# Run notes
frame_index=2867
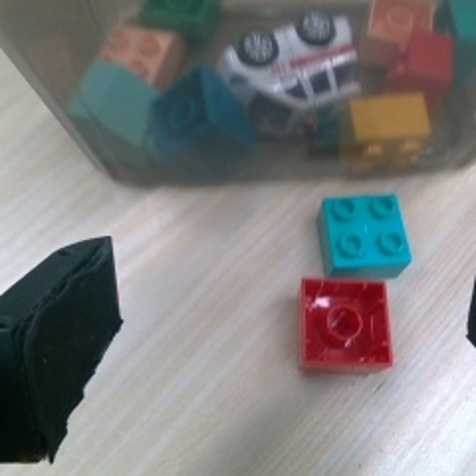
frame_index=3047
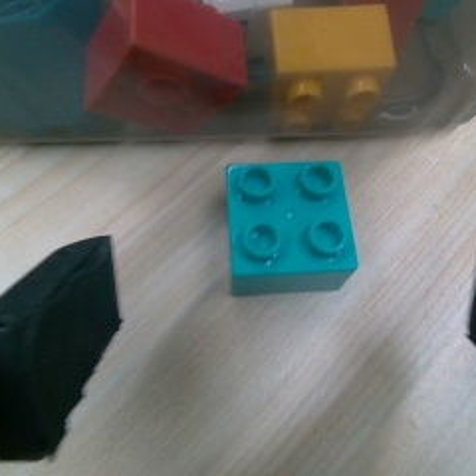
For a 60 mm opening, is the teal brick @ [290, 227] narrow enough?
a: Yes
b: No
a
